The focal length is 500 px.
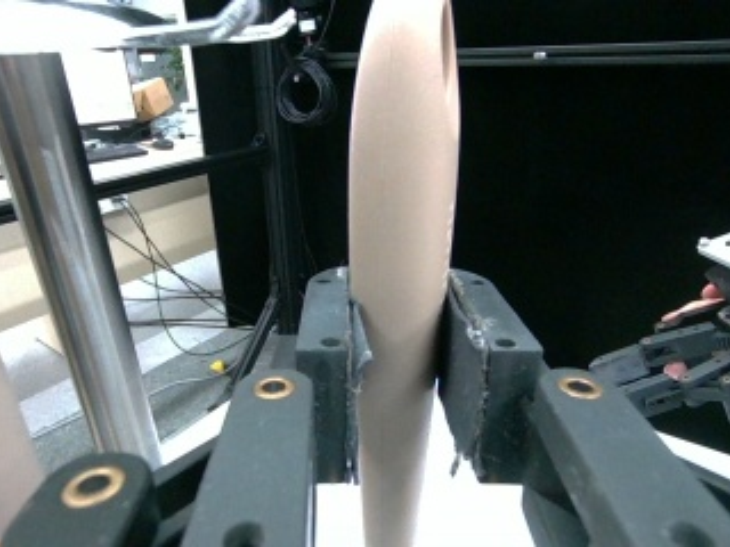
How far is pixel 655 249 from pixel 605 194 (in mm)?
156

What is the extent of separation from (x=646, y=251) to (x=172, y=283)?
1.744 m

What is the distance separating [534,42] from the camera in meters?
1.074

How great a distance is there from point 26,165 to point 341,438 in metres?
0.096

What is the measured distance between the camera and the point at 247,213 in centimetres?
155.0

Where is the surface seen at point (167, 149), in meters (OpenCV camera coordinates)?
(-0.696, -0.439, 1.729)

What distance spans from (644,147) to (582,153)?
11.8cm

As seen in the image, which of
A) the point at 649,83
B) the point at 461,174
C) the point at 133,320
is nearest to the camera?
the point at 649,83

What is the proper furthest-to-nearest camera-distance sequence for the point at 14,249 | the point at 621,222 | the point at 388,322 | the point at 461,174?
1. the point at 14,249
2. the point at 461,174
3. the point at 621,222
4. the point at 388,322

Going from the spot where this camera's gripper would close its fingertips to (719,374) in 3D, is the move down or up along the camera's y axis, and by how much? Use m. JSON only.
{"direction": "down", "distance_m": 0.058}

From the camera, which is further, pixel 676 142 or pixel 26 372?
pixel 26 372

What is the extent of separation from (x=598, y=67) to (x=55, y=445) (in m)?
1.746

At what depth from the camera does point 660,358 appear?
1.245 feet

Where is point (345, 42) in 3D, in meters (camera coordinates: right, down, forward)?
(-0.051, -0.606, 1.292)

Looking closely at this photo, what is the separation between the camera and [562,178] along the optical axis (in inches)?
44.44

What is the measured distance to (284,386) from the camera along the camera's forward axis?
0.071 metres

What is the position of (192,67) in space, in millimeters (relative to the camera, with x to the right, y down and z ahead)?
(-462, -554, 1315)

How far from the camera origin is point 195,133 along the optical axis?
74.77 inches

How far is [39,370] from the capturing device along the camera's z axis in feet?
5.922

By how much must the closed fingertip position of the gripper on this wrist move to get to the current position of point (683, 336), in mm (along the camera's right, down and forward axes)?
(225, 38, 251)

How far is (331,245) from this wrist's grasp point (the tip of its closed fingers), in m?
1.486

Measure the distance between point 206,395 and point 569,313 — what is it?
1.155 metres

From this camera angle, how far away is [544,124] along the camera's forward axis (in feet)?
3.646

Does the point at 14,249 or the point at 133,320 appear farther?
the point at 133,320

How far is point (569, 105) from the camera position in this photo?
3.519 ft

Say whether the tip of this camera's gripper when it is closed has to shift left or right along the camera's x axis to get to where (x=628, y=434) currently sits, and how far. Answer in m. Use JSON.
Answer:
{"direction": "right", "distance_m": 0.025}

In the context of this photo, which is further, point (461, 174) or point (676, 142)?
point (461, 174)
